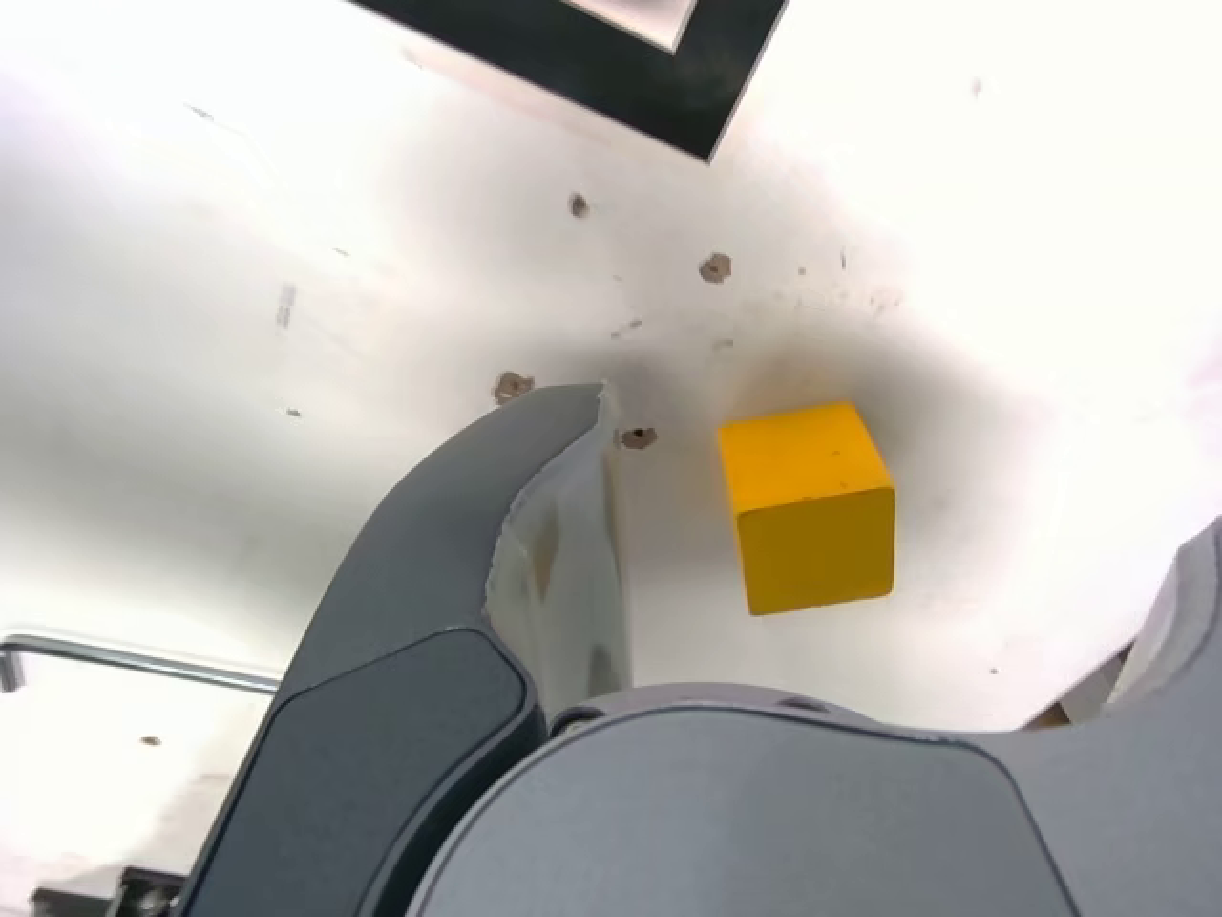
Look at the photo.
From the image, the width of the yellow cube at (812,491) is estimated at 4.0 cm.
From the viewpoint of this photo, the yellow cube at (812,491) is 18.6 cm away.
